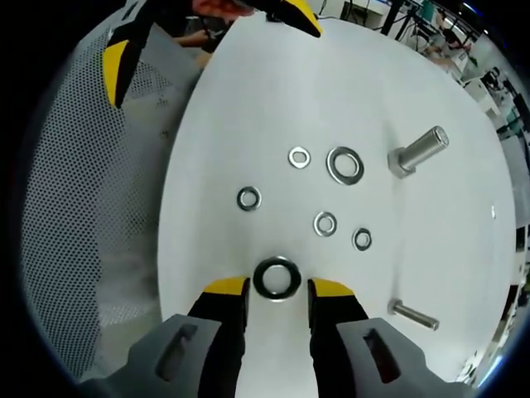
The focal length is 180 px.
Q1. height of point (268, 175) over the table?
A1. Roughly 0.0 cm.

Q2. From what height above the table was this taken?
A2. Roughly 13.5 cm.

